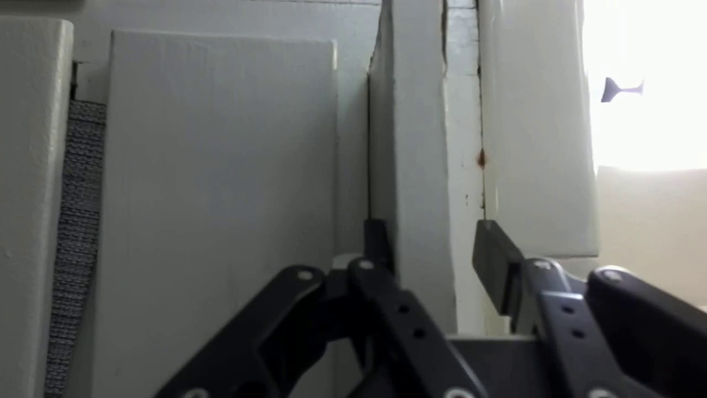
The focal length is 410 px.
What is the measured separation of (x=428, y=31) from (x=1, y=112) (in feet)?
0.640

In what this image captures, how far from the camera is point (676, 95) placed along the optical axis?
1.415 ft

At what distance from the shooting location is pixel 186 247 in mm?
194

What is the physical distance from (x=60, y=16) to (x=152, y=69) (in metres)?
0.062

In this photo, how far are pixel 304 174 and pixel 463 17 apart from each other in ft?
0.411

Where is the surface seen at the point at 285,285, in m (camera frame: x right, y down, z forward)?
(-0.020, 0.024, 0.113)

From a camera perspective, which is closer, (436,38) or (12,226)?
(436,38)

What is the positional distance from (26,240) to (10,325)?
0.037 m

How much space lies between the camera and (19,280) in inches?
7.09

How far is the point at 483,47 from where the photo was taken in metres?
0.223

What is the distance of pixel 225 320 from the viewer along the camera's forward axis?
0.631 ft

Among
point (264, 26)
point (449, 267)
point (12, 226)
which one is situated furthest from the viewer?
point (264, 26)

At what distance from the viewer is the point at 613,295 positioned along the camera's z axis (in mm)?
113

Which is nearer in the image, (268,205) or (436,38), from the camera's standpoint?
(436,38)

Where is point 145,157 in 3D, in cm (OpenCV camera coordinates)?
(-10.2, -2.1, 19.7)

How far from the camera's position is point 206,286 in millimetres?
193

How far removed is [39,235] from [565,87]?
0.272m

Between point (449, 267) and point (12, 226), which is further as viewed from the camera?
point (12, 226)

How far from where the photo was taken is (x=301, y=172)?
0.203m

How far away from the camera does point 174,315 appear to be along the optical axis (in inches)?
7.50

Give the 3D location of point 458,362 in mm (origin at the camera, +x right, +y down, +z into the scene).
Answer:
(19, 31, 77)

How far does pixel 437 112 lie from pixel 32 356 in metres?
0.200

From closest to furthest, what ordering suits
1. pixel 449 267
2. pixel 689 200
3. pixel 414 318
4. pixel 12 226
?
pixel 414 318, pixel 449 267, pixel 12 226, pixel 689 200
